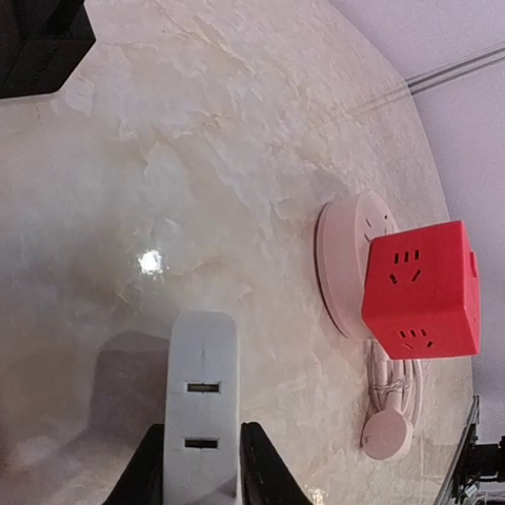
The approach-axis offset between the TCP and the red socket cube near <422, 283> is 8.2 centimeters.
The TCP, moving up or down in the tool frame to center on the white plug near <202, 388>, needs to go 2.4 centimeters up.
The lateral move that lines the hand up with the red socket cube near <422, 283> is 11.4 centimeters right.
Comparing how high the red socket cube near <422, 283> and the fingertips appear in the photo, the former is higher.
